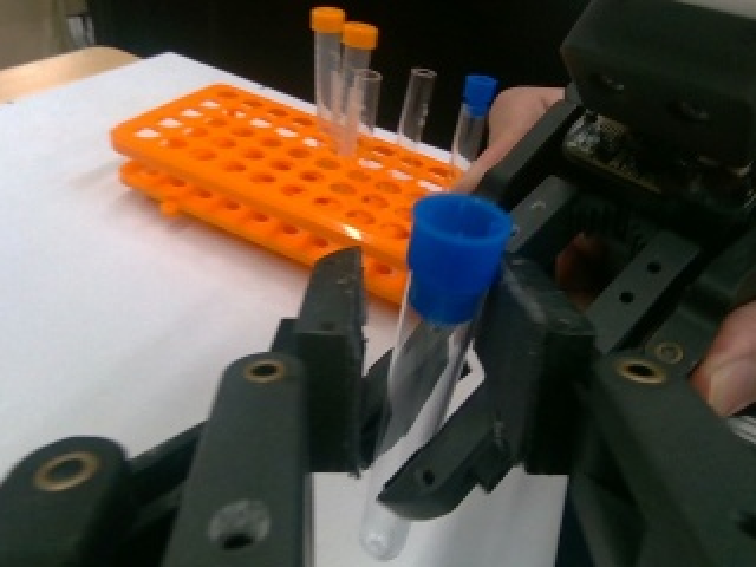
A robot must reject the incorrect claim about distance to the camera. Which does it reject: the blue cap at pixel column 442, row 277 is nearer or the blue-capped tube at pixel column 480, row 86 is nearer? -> the blue-capped tube is nearer
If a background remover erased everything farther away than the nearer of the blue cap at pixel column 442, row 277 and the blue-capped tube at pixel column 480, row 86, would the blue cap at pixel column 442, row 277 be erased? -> no
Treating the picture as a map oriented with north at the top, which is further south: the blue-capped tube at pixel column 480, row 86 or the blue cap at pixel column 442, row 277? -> the blue cap
